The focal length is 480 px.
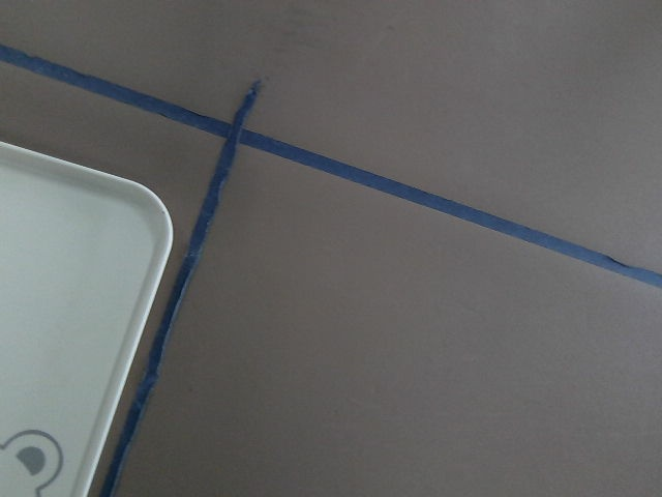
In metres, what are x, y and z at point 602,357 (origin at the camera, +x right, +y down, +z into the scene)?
(0.197, 0.078, 0.350)

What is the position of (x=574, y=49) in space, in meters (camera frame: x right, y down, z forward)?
(0.184, -0.153, 0.362)

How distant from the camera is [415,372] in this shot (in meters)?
0.325

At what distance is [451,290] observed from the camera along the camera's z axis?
0.333 metres

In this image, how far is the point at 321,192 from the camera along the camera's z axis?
1.054 feet

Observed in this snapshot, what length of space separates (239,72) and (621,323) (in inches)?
12.80

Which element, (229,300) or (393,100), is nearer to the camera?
(229,300)

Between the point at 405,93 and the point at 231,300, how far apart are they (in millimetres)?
185

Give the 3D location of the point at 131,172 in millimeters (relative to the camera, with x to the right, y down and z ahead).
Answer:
(-125, -49, 301)

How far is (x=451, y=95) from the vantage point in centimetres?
34.2

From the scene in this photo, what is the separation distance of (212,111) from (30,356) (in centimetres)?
18.5

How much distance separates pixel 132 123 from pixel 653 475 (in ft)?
1.443

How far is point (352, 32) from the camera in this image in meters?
0.332

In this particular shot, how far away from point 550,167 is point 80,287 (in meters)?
0.329

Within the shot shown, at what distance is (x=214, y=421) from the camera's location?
0.983ft

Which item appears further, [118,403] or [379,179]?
[379,179]

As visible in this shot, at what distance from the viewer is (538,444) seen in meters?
0.337

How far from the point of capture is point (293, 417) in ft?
1.012

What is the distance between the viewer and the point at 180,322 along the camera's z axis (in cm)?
30.0

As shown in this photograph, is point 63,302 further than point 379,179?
No

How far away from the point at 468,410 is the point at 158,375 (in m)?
0.205
